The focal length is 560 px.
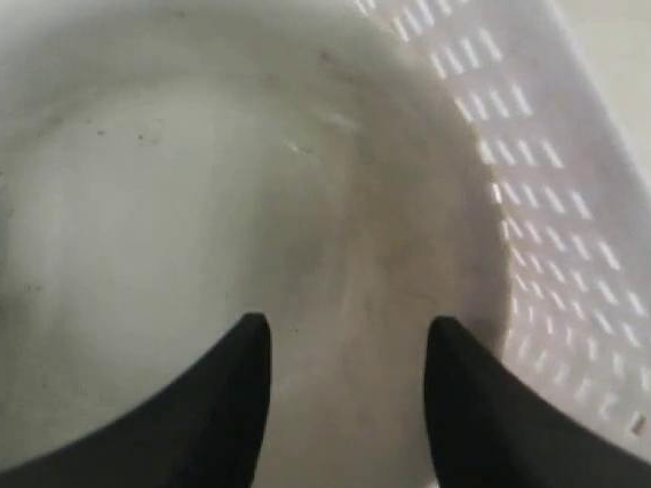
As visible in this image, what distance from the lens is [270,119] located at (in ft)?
0.500

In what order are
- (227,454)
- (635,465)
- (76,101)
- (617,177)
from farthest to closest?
(617,177), (76,101), (227,454), (635,465)

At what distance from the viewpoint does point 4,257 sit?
0.480 ft

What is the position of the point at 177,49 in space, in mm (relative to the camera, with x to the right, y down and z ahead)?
(-38, -50, 144)

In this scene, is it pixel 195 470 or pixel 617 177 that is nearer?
pixel 195 470

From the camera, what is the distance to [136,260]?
0.154 m

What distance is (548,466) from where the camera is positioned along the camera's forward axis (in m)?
0.067

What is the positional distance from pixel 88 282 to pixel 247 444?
75 mm

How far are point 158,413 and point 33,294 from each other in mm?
87

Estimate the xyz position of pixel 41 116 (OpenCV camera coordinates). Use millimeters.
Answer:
(-71, -32, 143)

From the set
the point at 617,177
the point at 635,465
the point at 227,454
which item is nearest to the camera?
the point at 635,465

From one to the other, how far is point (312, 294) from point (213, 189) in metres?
0.040

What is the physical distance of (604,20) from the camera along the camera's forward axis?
0.551 feet

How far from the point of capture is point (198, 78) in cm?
14.8

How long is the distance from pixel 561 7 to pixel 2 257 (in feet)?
0.558

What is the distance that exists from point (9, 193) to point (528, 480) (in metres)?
0.137

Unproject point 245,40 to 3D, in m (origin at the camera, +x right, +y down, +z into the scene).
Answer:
(-0.021, -0.053, 0.146)

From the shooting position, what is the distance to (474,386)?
0.089 meters

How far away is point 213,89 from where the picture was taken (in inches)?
5.88

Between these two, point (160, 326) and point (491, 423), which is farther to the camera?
point (160, 326)

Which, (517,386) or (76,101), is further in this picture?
(76,101)

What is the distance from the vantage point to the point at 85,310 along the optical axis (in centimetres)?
15.4
